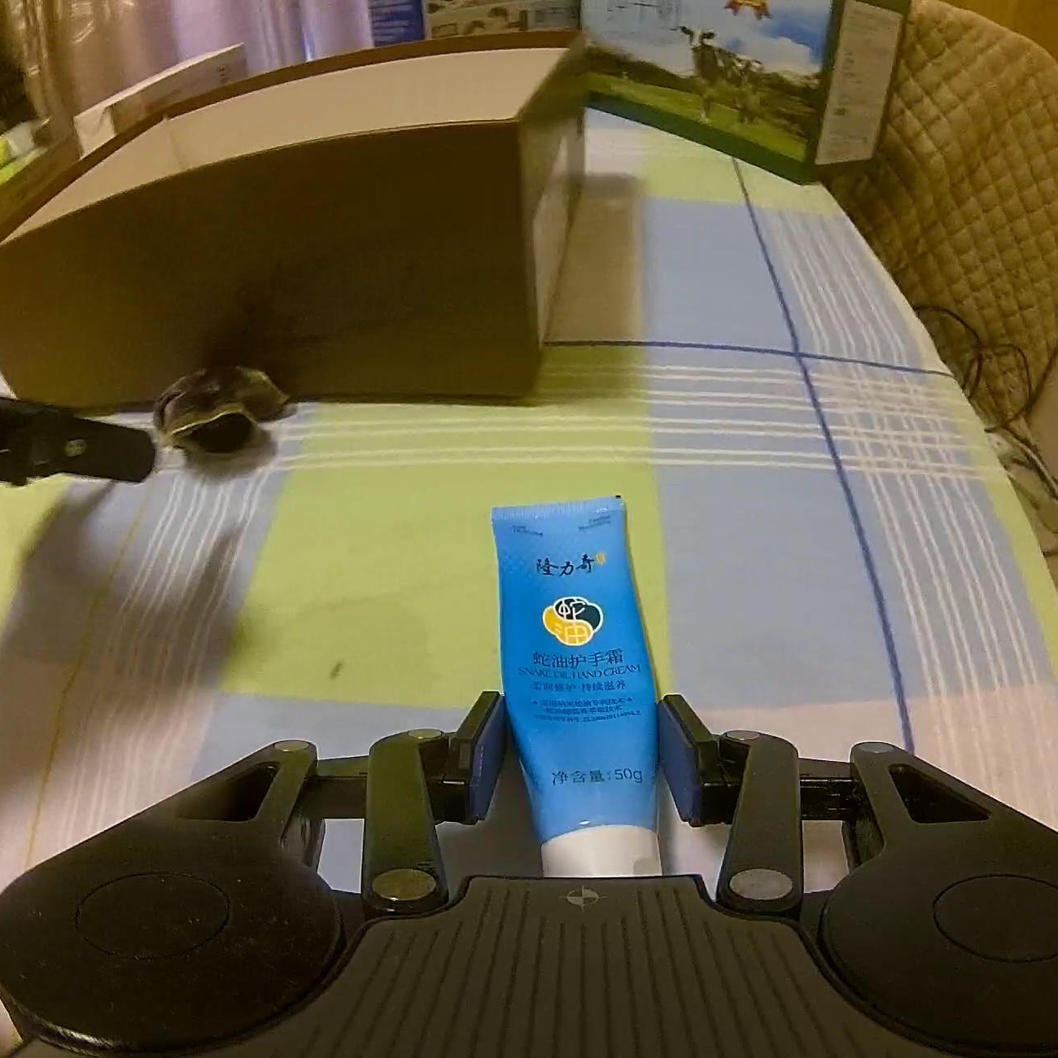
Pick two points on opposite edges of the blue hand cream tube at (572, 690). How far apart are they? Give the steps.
Physical span ≈ 3.5 cm
Edge pixels: (505, 697), (653, 683)
Span in the image = √((653 - 505)² + (697 - 683)²) = 149 px
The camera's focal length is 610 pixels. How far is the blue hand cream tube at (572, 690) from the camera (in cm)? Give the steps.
Depth = focal length × physical span / span in the image = 610 × 3.5 / 149 = 14.3 cm
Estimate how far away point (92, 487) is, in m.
0.228
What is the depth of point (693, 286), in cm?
29.9
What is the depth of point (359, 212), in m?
0.173
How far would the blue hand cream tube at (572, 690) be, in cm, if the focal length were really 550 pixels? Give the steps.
Depth = focal length × physical span / span in the image = 550 × 3.5 / 149 = 12.9 cm
